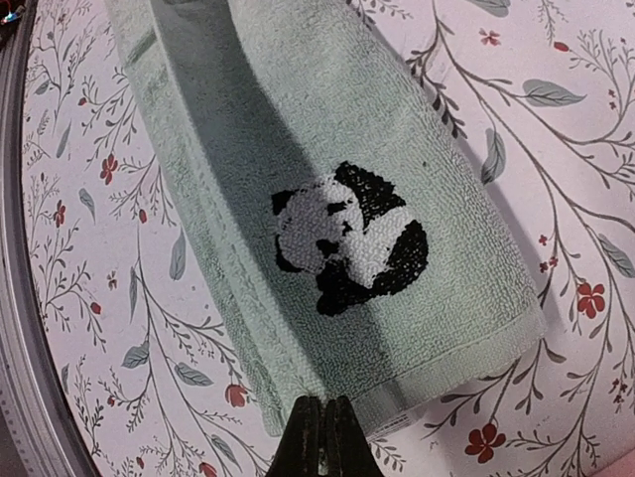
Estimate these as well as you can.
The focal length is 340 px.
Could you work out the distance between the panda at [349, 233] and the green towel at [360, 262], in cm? About 1.2 cm.
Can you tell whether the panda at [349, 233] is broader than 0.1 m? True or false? False.
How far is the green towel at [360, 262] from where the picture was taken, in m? About 0.127 m.
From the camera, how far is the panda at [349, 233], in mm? About 129 mm.
